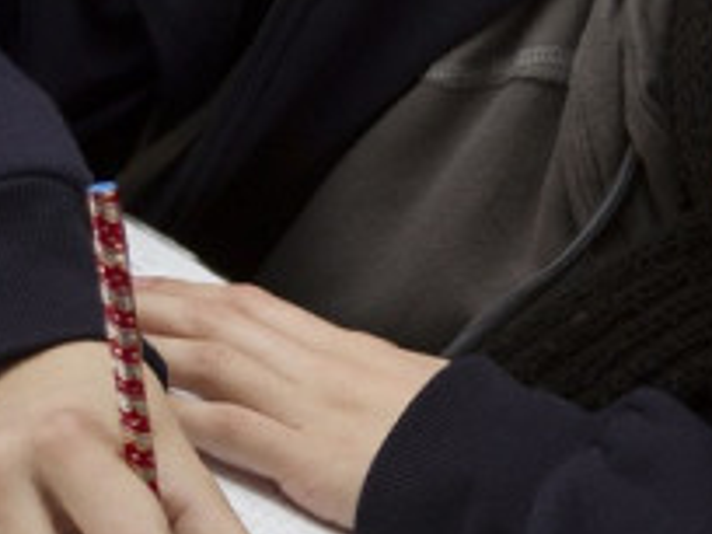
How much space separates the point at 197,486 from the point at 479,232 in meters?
0.33

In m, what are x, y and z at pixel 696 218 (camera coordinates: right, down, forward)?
(0.16, -0.02, 0.97)

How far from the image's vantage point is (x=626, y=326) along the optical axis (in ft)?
3.15

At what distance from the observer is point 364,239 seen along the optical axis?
109cm

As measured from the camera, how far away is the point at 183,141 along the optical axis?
114 cm

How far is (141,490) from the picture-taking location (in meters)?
0.73

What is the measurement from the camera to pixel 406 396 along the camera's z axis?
88 cm

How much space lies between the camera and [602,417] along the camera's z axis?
849 millimetres

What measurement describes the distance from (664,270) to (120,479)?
1.13 ft

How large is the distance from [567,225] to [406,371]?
0.59 ft

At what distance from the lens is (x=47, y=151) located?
881 mm

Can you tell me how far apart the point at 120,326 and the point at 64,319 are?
0.37 feet

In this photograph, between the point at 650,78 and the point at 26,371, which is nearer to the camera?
the point at 26,371

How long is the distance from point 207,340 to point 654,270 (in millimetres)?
223

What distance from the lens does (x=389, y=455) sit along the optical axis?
0.83 m

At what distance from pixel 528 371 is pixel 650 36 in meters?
0.17

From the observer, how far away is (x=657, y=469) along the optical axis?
817 mm

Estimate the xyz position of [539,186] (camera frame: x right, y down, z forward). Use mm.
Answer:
(95, -41, 1057)

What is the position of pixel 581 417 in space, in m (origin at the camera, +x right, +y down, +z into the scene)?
(0.10, 0.06, 0.85)
